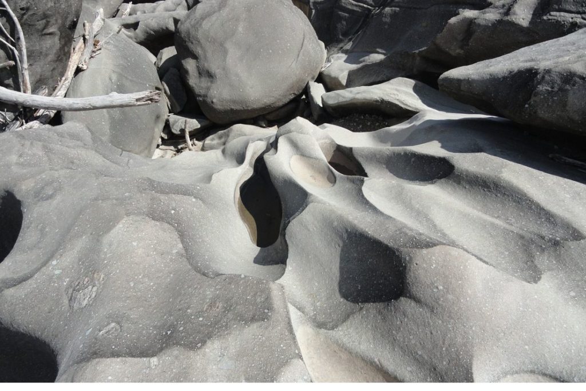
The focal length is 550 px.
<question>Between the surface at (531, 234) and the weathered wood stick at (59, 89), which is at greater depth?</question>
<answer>The weathered wood stick at (59, 89), it's more distant.</answer>
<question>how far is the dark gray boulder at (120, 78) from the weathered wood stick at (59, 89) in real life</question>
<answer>approx 0.30 m</answer>
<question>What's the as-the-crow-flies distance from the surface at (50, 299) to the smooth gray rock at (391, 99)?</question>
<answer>~1.77 m</answer>
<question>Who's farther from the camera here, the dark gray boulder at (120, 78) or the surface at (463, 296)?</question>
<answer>I'd go with the dark gray boulder at (120, 78).</answer>
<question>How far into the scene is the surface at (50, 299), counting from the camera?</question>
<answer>The surface at (50, 299) sits about 1.61 m away.</answer>
